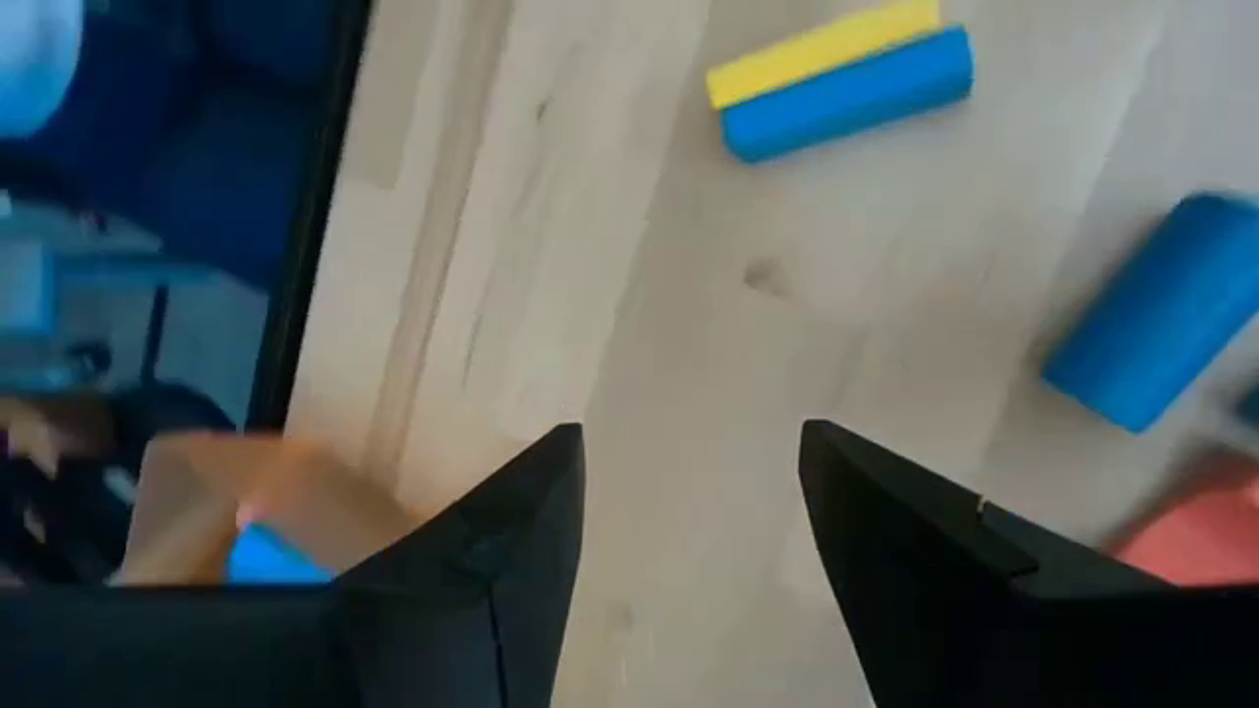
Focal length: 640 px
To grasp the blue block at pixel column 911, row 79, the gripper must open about 2.0 cm.
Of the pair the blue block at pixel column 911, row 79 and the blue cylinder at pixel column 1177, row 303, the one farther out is the blue block.
